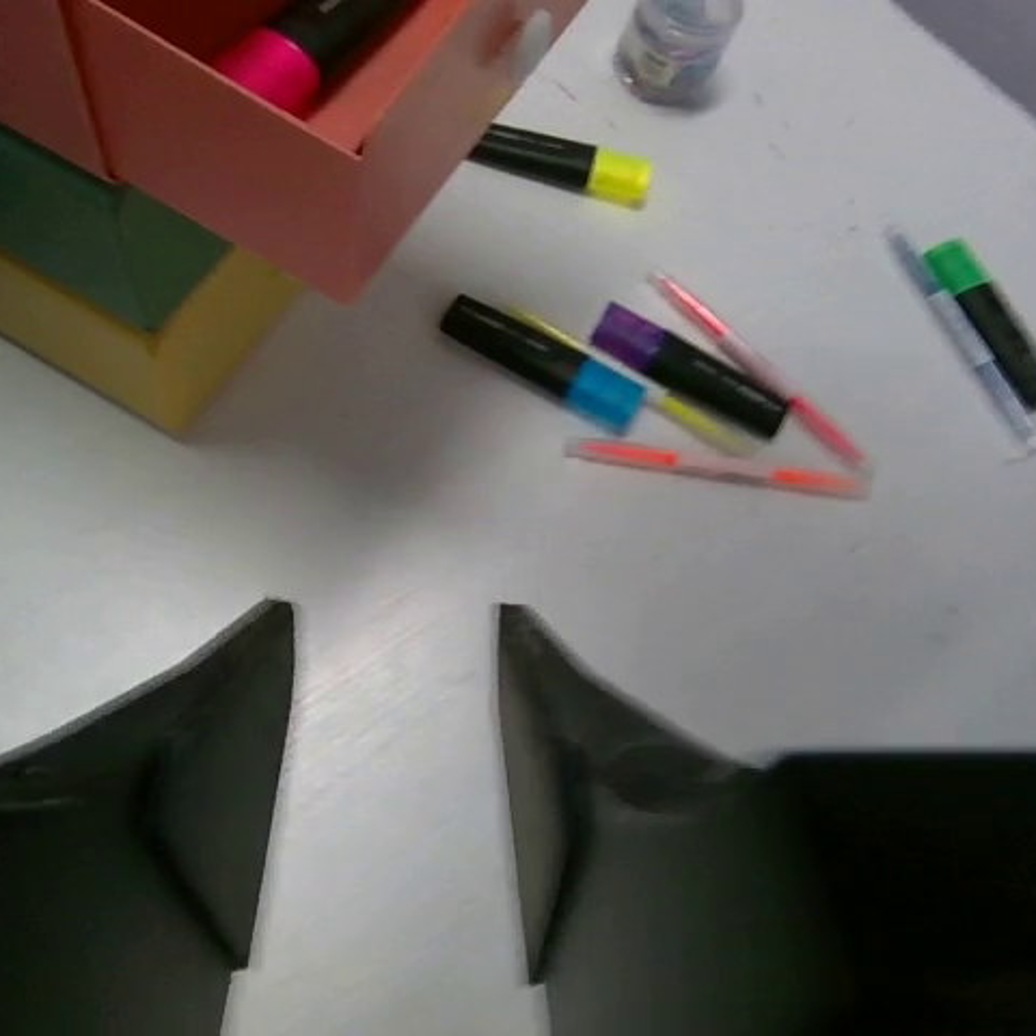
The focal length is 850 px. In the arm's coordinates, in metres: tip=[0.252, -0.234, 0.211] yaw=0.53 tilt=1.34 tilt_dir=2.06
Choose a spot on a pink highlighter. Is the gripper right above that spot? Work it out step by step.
Pink highlighter: at (298, 52)
Where the gripper would land: (331, 795)
Gap right in the picture: about -0.029 m
Gap up in the picture: about 0.193 m
Picture right, in the arm's axes = (cos(yaw), sin(yaw)) = (cos(0.53), sin(0.53)) = (0.863, 0.506)
Picture up, in the arm's axes = (-sin(yaw), cos(yaw)) = (-0.506, 0.863)
Move = gap right * picture right + gap up * picture up = -0.029 * (0.863, 0.506) + 0.193 * (-0.506, 0.863) = (-0.123, 0.152) m
Target = tip + move = (0.252, -0.234) + (-0.123, 0.152) = (0.129, -0.082) m
Distance to move = sqrt((-0.123)^2 + 0.152^2) = 0.196 m
Lined up (within 0.02 m)? 0.196 >= 0.02, so no
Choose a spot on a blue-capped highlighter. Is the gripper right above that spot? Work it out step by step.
Blue-capped highlighter: at (601, 393)
Where the gripper would land: (331, 795)
Gap right in the picture: about 0.118 m
Gap up in the picture: about 0.185 m
Picture right, in the arm's axes = (cos(yaw), sin(yaw)) = (cos(0.53), sin(0.53)) = (0.863, 0.506)
Picture up, in the arm's axes = (-sin(yaw), cos(yaw)) = (-0.506, 0.863)
Move = gap right * picture right + gap up * picture up = 0.118 * (0.863, 0.506) + 0.185 * (-0.506, 0.863) = (0.008, 0.219) m
Target = tip + move = (0.252, -0.234) + (0.008, 0.219) = (0.260, -0.015) m
Distance to move = sqrt(0.008^2 + 0.219^2) = 0.219 m
Lined up (within 0.02 m)? 0.219 >= 0.02, so no
